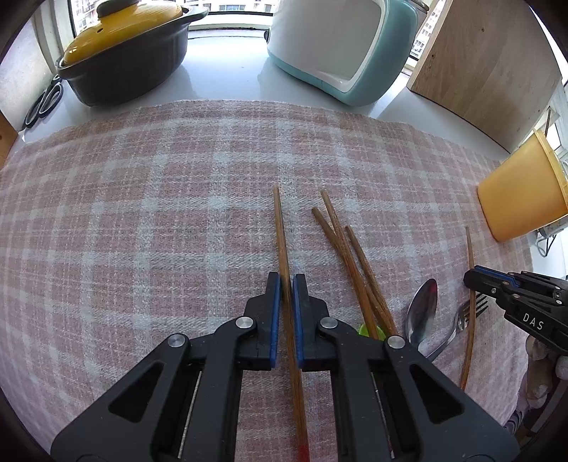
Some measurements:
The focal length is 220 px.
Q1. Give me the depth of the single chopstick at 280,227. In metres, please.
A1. Close to 0.139 m.

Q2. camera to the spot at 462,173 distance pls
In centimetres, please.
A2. Close to 22.0 cm.

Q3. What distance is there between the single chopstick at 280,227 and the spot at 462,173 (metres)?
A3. Roughly 0.269 m.

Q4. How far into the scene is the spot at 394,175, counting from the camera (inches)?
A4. Its depth is about 7.2 in.

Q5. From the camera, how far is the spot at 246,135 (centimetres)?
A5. 16.4 cm.

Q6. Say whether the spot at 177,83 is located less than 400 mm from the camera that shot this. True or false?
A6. True

